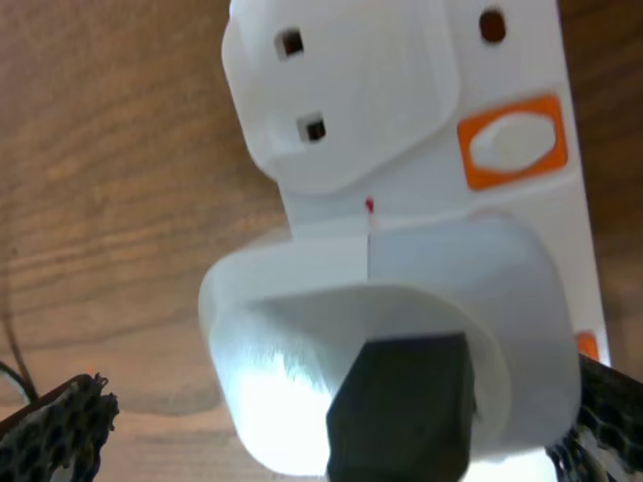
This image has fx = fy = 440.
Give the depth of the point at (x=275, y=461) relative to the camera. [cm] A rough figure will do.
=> 9
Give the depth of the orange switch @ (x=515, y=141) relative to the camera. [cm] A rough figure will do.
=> 9
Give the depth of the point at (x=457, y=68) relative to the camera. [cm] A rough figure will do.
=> 9
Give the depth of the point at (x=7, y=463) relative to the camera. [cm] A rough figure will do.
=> 6
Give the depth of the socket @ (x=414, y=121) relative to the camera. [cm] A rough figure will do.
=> 9
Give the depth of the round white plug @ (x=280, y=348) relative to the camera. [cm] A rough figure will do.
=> 8
